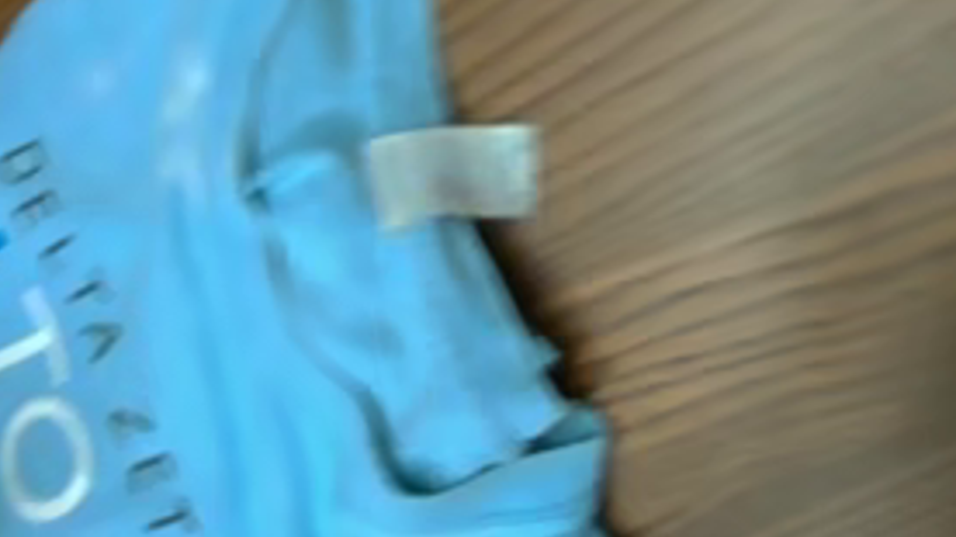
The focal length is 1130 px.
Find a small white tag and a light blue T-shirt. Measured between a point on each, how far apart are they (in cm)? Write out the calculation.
Small white tag: pixel (448, 171), depth ≈ 32.0 cm
Light blue T-shirt: pixel (240, 434), depth ≈ 32.9 cm
Offset across the image ≈ 9.9 cm
Depth offset = 32.9 - 32.0 = 0.9 cm
Distance = √(offset across the image² + depth offset²) = √(9.9² + 0.9²) = 9.9 cm
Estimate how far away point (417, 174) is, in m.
0.32
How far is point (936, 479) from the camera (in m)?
0.31
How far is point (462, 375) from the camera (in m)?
0.30
